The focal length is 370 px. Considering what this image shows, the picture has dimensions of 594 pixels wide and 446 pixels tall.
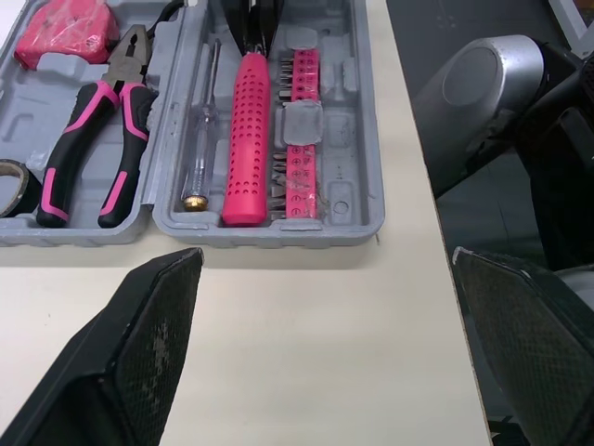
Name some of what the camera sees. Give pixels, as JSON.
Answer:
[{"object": "clear screwdriver", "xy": [200, 130]}]

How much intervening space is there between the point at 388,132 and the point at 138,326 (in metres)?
0.204

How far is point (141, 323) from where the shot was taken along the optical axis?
63 millimetres

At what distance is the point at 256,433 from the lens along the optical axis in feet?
0.523

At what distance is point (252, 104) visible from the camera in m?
0.216

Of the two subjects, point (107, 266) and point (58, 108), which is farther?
point (58, 108)

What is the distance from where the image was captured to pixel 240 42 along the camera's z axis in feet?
0.758

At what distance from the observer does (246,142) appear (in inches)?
8.12

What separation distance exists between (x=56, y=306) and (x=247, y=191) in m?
0.113

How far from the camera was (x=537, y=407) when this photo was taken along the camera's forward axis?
0.069m

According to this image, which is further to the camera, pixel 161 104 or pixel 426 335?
pixel 161 104

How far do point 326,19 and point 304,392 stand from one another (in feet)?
0.812

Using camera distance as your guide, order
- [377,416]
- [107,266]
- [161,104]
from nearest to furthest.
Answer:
[377,416] < [107,266] < [161,104]

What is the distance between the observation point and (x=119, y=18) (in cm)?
27.2

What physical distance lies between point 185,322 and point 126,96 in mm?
191

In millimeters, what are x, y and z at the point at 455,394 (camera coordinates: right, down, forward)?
(74, 80, 169)

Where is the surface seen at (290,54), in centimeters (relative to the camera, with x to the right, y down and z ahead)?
(-0.5, -11.4, 24.5)

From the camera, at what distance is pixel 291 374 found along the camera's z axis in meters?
0.171
